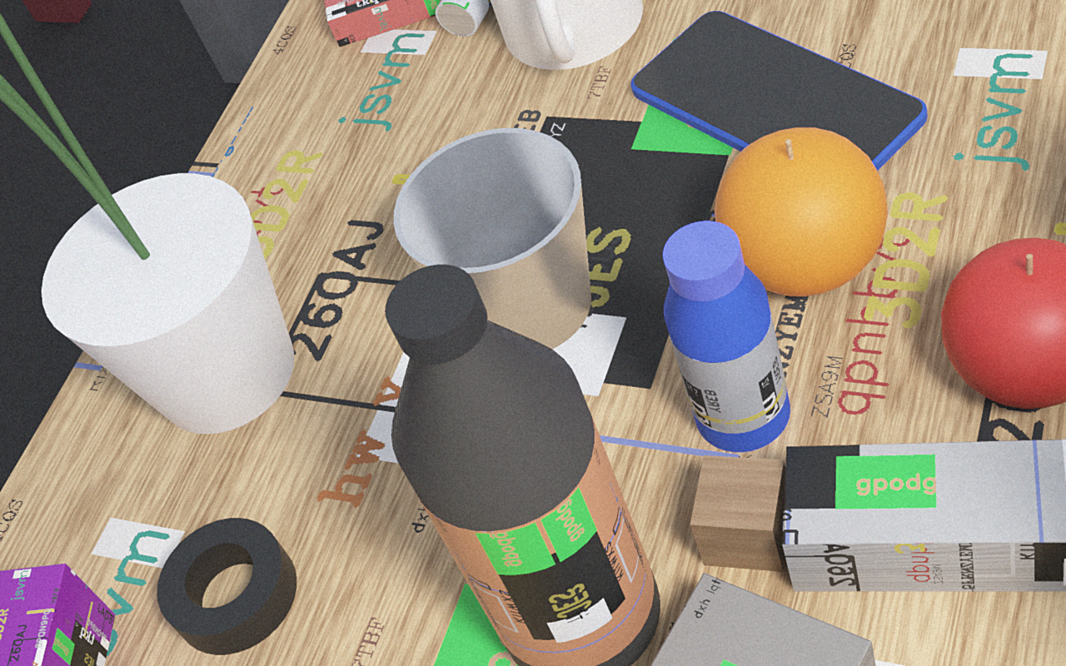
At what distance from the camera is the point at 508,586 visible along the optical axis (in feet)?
1.816

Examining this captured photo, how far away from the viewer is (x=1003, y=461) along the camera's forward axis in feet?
1.922

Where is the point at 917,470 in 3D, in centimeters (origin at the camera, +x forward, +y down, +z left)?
(59.3, 5.3, -14.9)

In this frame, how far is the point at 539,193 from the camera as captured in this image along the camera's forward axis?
72.9 centimetres

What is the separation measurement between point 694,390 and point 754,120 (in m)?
0.193

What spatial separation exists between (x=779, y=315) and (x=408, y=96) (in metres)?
0.275

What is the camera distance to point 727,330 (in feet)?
1.978

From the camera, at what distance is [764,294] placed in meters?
0.613

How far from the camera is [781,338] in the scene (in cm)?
69.7

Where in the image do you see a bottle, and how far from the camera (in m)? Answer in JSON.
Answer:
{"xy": [724, 340], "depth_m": 0.605}

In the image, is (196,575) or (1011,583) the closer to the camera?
(1011,583)

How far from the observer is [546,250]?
0.665 meters

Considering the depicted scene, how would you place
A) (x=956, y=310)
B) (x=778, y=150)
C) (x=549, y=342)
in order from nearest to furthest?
(x=956, y=310) → (x=778, y=150) → (x=549, y=342)

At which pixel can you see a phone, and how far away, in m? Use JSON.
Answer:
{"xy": [772, 90], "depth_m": 0.785}

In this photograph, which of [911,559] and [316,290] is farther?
[316,290]

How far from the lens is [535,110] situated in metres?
0.833

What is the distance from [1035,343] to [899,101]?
200mm

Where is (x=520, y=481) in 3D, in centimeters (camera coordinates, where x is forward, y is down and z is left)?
(50.5, 4.9, 0.4)

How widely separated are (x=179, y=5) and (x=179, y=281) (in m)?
1.911
